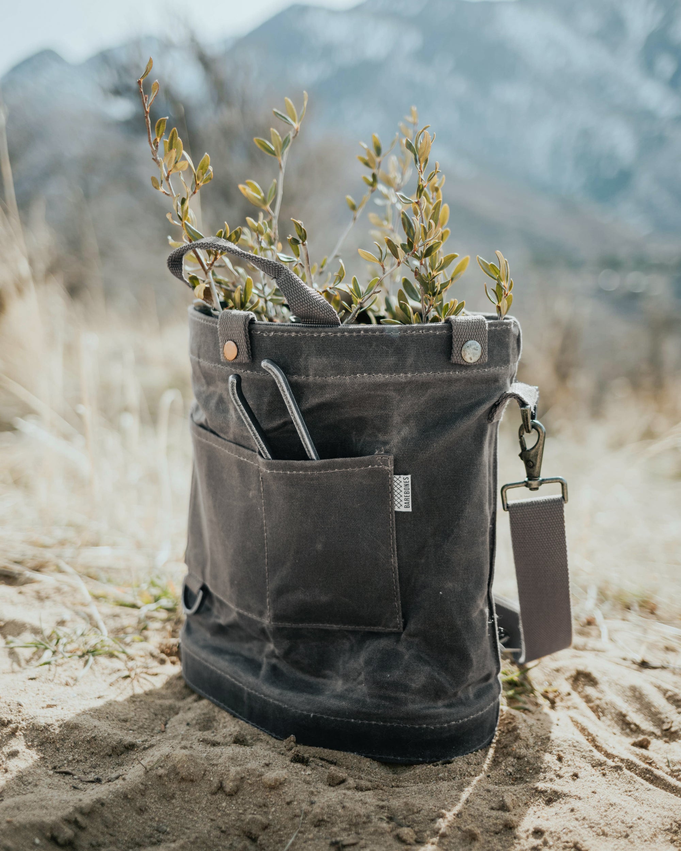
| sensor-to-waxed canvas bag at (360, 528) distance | 49.6 centimetres |
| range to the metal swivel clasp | 53.0 centimetres |
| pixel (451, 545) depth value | 50.2 centimetres |
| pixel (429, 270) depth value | 52.8 centimetres |
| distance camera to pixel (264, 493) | 51.4 centimetres |
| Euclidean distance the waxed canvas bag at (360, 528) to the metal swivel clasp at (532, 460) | 13.1 centimetres |
